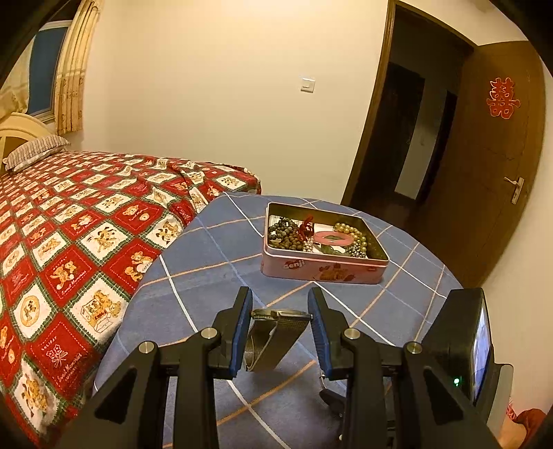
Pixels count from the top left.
The camera is separated from the point at 413,96 by 210 centimetres.
Weighing the point at 192,289 against the point at 368,207 for camera distance, the nearer is the point at 192,289.
Straight-line distance, the point at 413,96 to the point at 255,179: 308 centimetres.
Out of the point at 145,121 and the point at 255,179, closest to the camera is the point at 255,179.
Seen from the camera, the point at 127,189 lies at a depth of 42 centimetres.
The estimated depth of the point at 211,236 from the camera is 34 centimetres.
